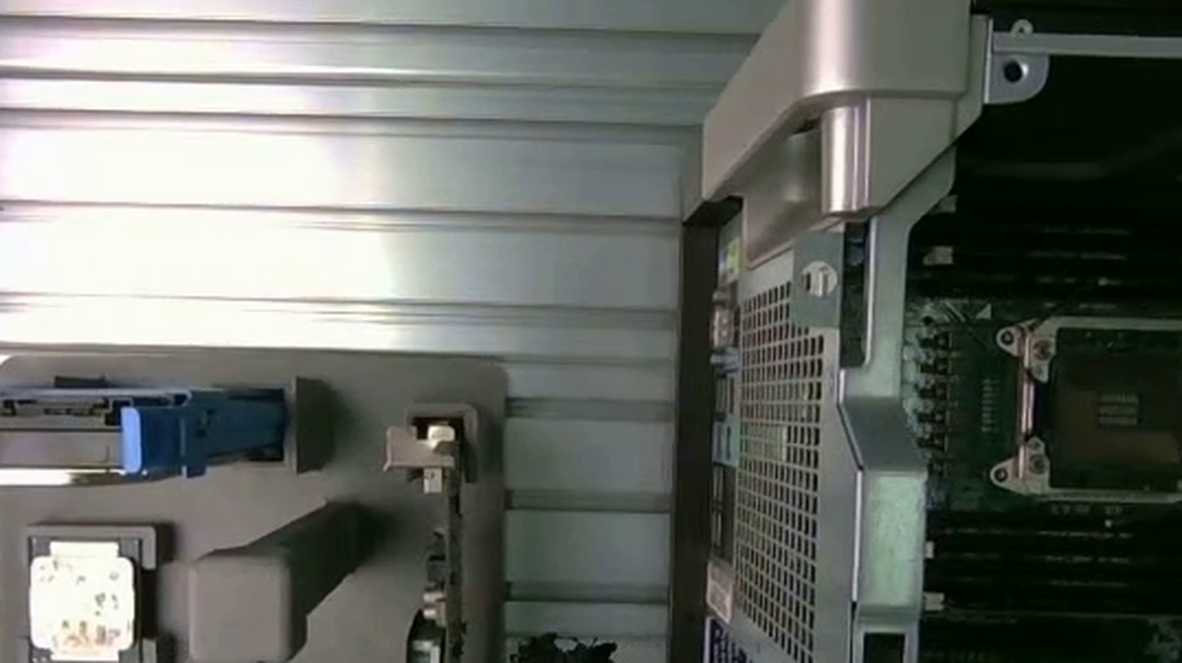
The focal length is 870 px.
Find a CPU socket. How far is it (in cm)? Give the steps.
Location: (1117, 420)
Endpoints: (1105, 498), (1111, 318)
Size in pixels = √((1111 - 1105)² + (498 - 318)²) = 180 px
True size ≈ 7.4 cm
Depth = focal length × true size / size in pixels = 870 × 7.4 / 180 = 35.8 cm
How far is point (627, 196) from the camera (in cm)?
36.9
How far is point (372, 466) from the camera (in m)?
0.371
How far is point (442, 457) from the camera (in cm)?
24.9
